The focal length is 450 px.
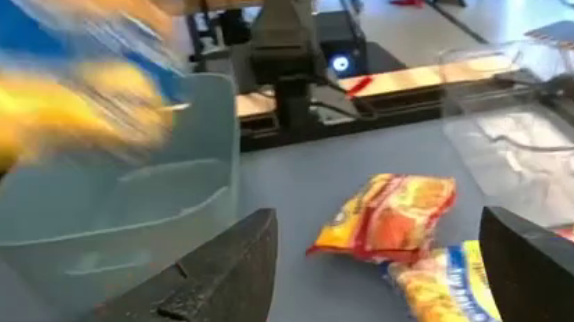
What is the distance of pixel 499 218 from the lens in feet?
0.300

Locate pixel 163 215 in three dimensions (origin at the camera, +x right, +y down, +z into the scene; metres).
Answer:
(-0.135, 0.061, 0.525)

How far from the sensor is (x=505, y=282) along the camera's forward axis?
0.289 feet

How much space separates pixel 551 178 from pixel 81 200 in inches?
19.30

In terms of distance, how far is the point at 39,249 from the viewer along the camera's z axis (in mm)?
333

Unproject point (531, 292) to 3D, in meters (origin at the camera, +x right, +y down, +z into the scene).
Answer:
(0.045, 0.024, 0.078)

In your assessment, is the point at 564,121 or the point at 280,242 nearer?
the point at 280,242

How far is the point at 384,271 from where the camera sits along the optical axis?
1.287ft

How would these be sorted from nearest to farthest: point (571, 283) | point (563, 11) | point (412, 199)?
point (571, 283), point (412, 199), point (563, 11)

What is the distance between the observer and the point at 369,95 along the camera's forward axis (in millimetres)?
672

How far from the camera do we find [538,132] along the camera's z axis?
565 mm

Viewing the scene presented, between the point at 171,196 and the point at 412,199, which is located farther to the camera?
the point at 171,196

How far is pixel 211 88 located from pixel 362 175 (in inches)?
8.10

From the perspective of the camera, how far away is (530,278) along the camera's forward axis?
0.078 metres

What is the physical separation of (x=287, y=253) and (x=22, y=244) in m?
0.217

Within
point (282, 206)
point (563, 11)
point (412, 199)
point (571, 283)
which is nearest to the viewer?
point (571, 283)

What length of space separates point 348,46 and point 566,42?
1.848m

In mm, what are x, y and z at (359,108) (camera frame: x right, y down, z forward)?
(106, -75, 646)

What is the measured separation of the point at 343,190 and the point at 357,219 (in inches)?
4.51

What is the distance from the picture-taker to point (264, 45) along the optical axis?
1.825ft

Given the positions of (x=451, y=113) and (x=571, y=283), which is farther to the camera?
(x=451, y=113)

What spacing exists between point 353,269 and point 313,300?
0.049 m

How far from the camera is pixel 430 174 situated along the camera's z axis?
0.523 m
